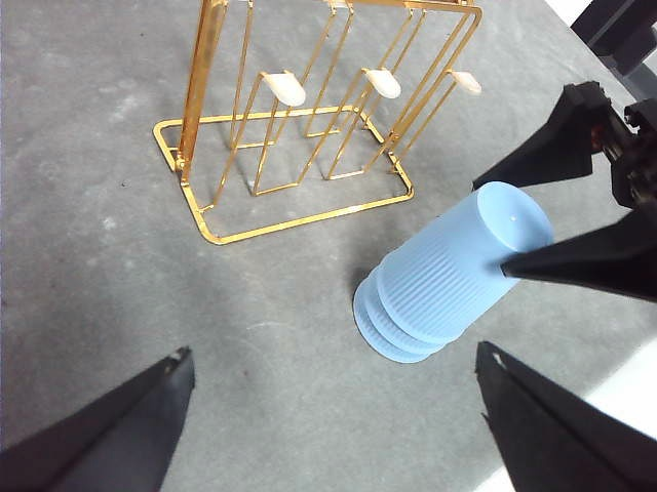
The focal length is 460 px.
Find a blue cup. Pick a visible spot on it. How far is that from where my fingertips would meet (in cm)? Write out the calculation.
Where the fingertips would meet: pixel (339, 358), depth ≈ 12.3 cm
Blue cup: pixel (429, 289), depth ≈ 30.9 cm
Forward = object depth - fingertip depth = 30.9 - 12.3 = 18.6 cm
Right of the fingertips ≈ 6.1 cm
Down from the fingertips ≈ -0.1 cm
Straight-line distance = √(forward² + right² + down²) = √(18.6² + 6.1² + (-0.1)²) = 19.6 cm
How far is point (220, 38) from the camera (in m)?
0.504
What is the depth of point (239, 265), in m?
0.370
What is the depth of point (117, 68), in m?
0.426
